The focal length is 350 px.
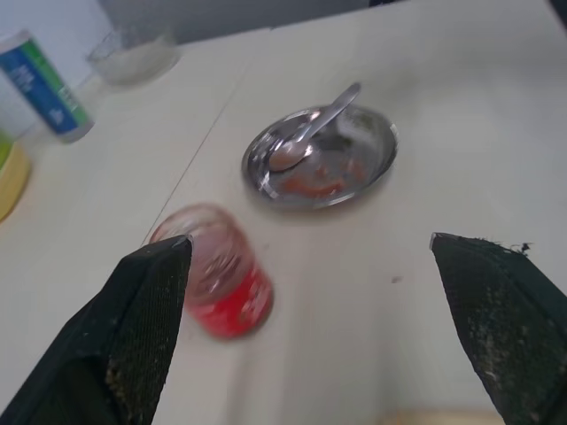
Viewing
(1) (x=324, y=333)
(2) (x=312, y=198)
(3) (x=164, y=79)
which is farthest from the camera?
(3) (x=164, y=79)

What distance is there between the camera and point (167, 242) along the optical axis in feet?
0.31

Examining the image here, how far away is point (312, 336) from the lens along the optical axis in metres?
0.23

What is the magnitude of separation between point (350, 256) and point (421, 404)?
106 mm

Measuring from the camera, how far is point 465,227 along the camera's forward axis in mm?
249

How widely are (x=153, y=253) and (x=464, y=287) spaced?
74 millimetres

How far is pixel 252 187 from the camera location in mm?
306

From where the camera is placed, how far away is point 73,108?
20.44 inches

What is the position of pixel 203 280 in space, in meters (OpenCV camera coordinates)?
(-0.042, 0.034, 0.187)

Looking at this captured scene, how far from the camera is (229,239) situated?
19.7 centimetres

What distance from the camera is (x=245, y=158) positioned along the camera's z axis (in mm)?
331

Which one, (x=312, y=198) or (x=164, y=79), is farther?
(x=164, y=79)

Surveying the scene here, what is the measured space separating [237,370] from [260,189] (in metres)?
0.15

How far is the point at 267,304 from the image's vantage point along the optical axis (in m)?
0.23

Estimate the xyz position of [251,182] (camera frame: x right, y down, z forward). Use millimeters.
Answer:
(-28, -30, 310)

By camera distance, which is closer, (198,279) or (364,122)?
(198,279)

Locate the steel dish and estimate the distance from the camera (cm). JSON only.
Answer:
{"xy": [355, 163], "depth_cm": 31.7}
